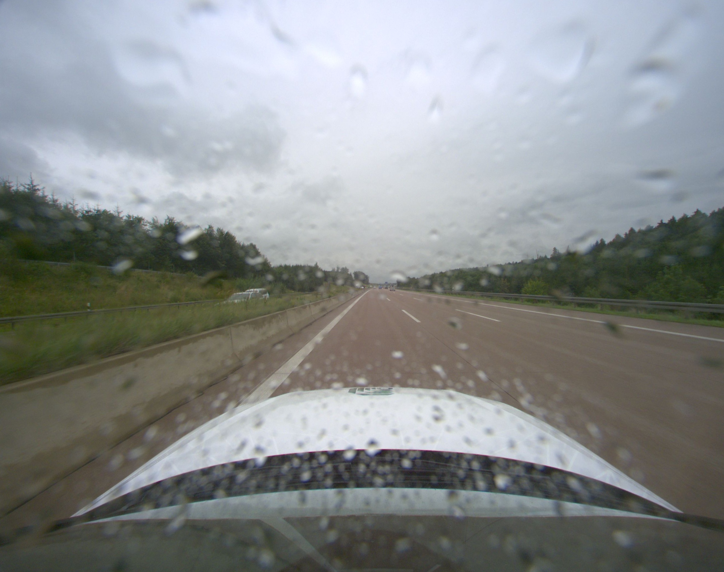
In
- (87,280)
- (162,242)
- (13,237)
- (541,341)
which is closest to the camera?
(541,341)

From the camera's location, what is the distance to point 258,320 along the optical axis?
6.62m

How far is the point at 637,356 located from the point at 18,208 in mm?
55543

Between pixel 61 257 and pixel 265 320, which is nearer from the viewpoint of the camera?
pixel 265 320

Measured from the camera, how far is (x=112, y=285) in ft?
102

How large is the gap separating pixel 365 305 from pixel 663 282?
3704 cm

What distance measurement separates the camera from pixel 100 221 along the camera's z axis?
42.3 meters

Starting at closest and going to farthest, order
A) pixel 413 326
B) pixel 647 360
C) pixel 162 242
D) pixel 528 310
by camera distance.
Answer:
pixel 647 360
pixel 413 326
pixel 528 310
pixel 162 242

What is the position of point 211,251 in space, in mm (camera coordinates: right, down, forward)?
(-36052, -7528, 62555)

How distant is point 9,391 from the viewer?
2.07m

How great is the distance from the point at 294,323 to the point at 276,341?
6.94 ft

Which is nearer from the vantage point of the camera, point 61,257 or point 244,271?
point 61,257

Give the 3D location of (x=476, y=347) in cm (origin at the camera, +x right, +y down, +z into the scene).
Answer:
(266, 153, 659)

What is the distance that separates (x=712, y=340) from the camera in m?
7.13

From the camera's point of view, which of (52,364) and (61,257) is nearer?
(52,364)

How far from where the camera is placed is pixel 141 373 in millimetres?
3181

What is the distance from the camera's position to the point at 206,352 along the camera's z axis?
4472 millimetres

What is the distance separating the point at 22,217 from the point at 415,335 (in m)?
50.2

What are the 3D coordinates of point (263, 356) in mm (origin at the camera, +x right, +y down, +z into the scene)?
(-2329, 1594, 6075)

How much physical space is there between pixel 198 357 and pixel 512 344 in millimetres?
6941

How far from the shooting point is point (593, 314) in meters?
13.7

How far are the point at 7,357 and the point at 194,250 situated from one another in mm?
66789

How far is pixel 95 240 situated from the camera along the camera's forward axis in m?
39.8
